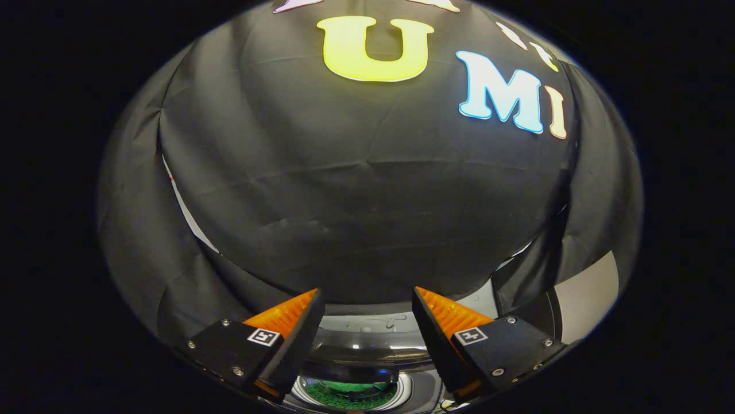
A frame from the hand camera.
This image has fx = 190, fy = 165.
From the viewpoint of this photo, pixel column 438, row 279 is 87.7 centimetres away.
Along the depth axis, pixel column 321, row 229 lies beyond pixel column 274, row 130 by 21.5 centimetres.
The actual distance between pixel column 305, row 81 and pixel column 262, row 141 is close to 21.9 centimetres.
